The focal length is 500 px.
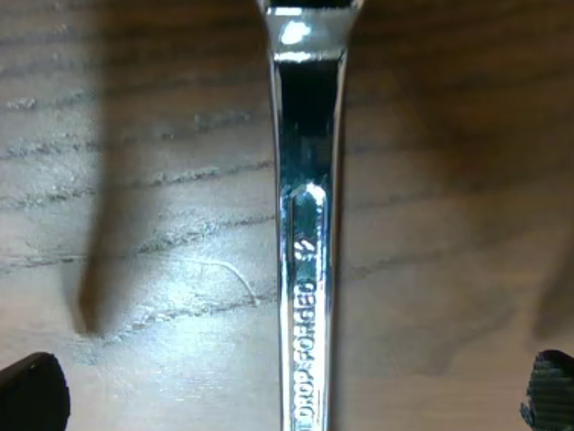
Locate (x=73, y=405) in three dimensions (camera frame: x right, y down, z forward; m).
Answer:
(-0.050, 0.044, 0.115)

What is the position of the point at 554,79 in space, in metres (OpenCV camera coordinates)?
(0.042, -0.021, 0.076)

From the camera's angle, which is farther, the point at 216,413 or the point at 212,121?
the point at 216,413

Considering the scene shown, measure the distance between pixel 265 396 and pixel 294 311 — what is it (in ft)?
0.102

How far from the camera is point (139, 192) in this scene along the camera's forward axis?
0.087 meters

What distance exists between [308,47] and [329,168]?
0.76 inches

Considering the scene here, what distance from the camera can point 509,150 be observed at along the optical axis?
0.082 meters

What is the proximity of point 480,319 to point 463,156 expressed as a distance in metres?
0.036

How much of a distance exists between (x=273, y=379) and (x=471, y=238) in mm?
52

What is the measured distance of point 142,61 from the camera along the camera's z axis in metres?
0.076

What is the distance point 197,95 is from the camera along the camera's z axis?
7.9 cm

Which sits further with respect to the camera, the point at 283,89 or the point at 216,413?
the point at 216,413

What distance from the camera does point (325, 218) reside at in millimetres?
83

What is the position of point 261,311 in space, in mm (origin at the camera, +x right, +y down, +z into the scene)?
(-5, 19, 100)

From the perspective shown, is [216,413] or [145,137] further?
[216,413]

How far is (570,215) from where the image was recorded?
3.45 inches

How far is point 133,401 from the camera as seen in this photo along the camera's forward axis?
0.114 m

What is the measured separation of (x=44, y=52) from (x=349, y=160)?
0.051 meters

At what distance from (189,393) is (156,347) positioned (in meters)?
0.015

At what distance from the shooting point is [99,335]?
0.341 feet

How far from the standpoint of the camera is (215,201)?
0.088m
